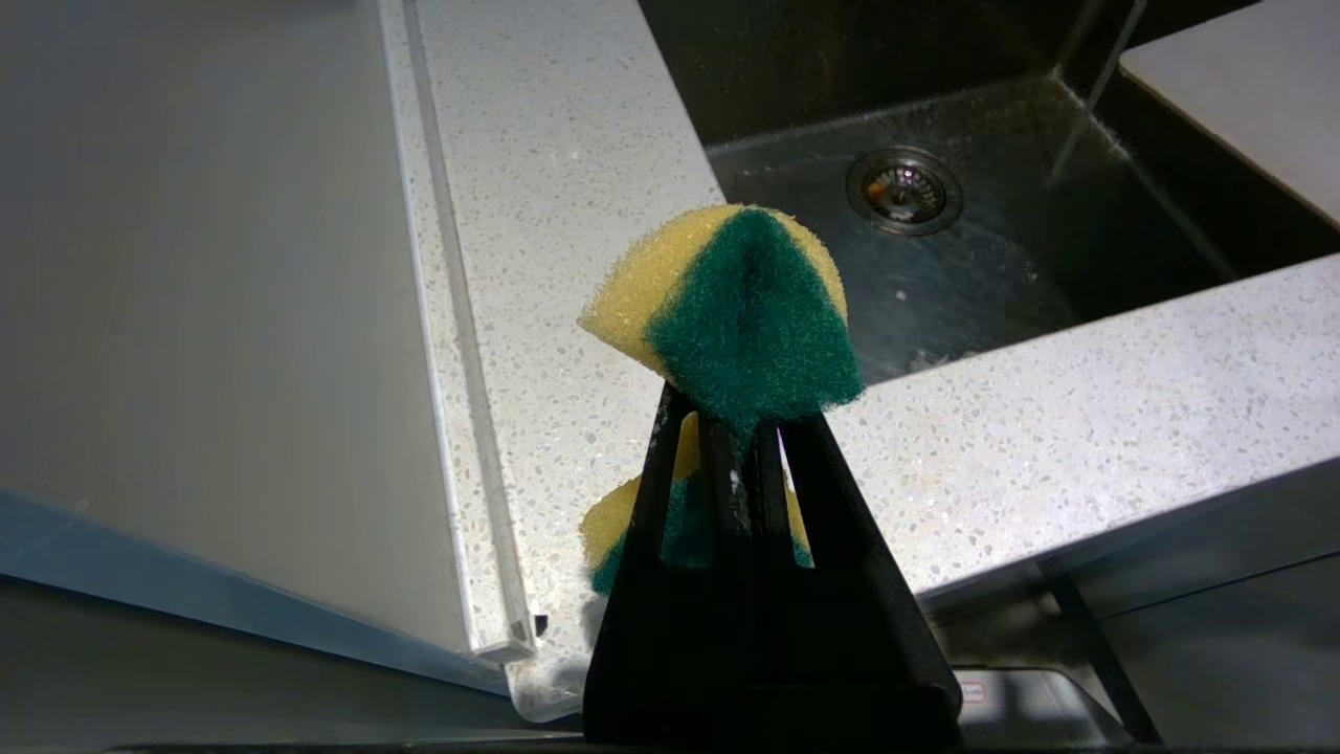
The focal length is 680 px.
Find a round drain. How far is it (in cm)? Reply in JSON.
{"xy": [905, 195], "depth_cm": 69.6}
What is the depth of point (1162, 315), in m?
0.35
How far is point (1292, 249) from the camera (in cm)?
57.8
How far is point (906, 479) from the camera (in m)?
0.31
